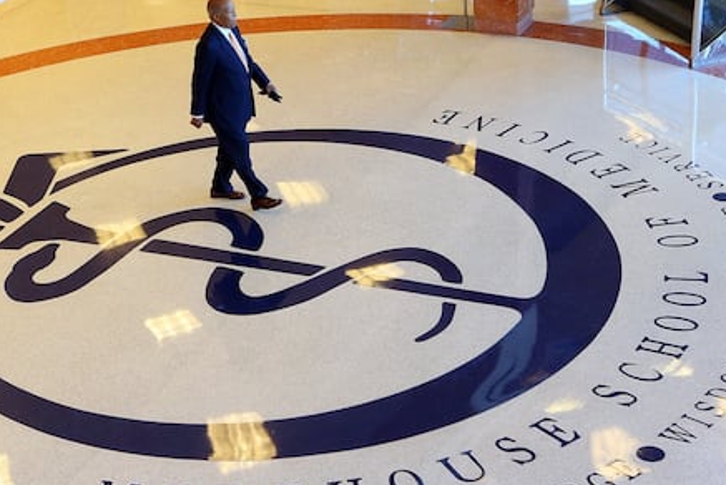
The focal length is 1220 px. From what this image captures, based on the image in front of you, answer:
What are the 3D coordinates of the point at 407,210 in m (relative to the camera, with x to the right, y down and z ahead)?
(0.29, -0.21, 8.00)

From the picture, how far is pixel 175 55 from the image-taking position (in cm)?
1089

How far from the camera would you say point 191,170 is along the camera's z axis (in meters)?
8.74

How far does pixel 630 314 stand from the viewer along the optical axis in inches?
264

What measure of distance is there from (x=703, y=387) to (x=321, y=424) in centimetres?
191

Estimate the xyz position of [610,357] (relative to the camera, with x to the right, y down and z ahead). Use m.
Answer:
(1.29, 0.60, 6.35)

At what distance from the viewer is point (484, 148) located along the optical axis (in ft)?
28.6

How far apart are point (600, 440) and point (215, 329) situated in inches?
90.0

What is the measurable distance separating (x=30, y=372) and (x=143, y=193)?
218cm

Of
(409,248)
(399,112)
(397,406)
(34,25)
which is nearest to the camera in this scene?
(397,406)

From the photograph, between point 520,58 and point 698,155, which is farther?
point 520,58

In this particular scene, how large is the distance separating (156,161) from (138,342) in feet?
7.92

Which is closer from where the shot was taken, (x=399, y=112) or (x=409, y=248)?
(x=409, y=248)

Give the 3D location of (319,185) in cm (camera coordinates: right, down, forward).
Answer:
(-30, -40, 841)

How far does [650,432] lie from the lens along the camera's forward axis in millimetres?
5775

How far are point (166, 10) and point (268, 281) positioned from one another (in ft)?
18.1

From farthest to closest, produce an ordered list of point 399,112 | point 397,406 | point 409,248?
point 399,112
point 409,248
point 397,406

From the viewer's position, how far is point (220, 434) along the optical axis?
5.97m

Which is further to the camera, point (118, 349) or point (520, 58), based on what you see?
point (520, 58)

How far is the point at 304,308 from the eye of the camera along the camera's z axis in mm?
6981

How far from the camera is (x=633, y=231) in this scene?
24.7ft

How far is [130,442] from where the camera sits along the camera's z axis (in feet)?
19.4

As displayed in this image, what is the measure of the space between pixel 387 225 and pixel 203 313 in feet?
4.77
